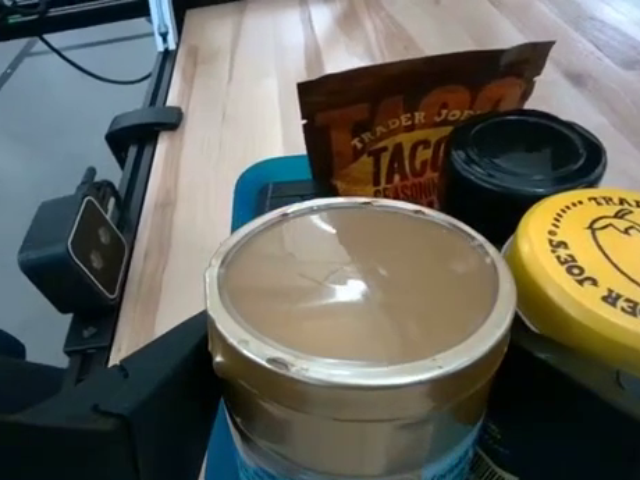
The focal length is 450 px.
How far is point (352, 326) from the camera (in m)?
0.077
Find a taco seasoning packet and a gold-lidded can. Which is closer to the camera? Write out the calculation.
Taco seasoning packet: pixel (383, 110), depth: about 14.6 cm
Gold-lidded can: pixel (361, 287), depth: about 8.6 cm
Comparison: 8.6 < 14.6
Closer: gold-lidded can
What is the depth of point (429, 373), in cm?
6.6
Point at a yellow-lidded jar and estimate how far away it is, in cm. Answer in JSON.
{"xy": [633, 273], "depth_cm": 8.3}
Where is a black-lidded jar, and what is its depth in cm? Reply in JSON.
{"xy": [525, 155], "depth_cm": 12.4}
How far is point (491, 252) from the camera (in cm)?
8.8
